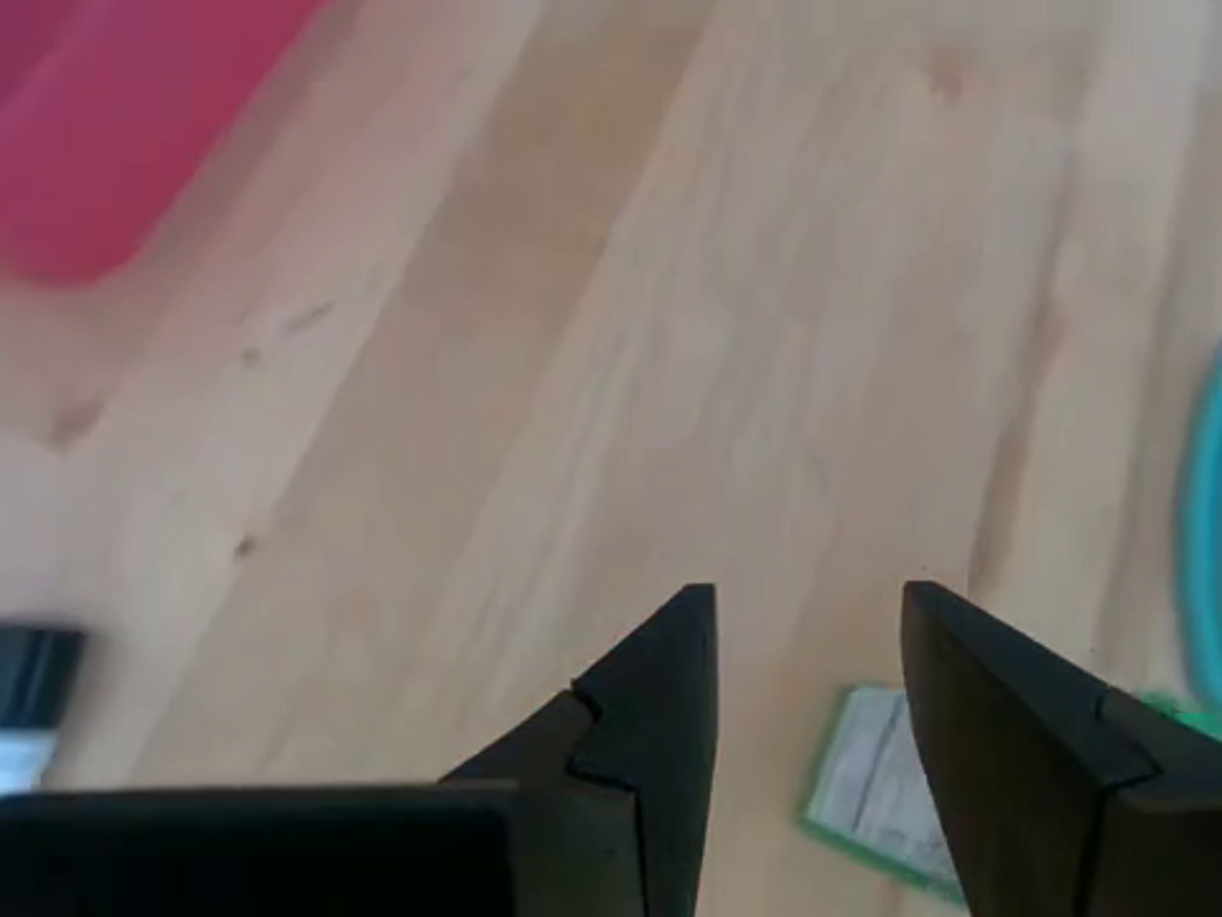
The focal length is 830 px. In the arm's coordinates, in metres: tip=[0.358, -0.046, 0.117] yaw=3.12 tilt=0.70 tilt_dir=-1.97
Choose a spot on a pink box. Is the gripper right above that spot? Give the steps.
Pink box: at (75, 92)
Going straight down, the gripper lands at: (632, 665)
Gap right in the image: about -0.126 m
Gap up in the image: about 0.102 m
Image right, in the arm's axes = (cos(yaw), sin(yaw)) = (cos(3.12), sin(3.12)) = (-1.000, 0.022)
Image up, in the arm's axes = (-sin(yaw), cos(yaw)) = (-0.022, -1.000)
Move = gap right * image right + gap up * image up = -0.126 * (-1.000, 0.022) + 0.102 * (-0.022, -1.000) = (0.124, -0.105) m
Goal = tip + move = (0.358, -0.046) + (0.124, -0.105) = (0.482, -0.151) m
Distance to move = sqrt(0.124^2 + (-0.105)^2) = 0.162 m
Lined up (within 0.02 m)? 0.162 >= 0.02, so no
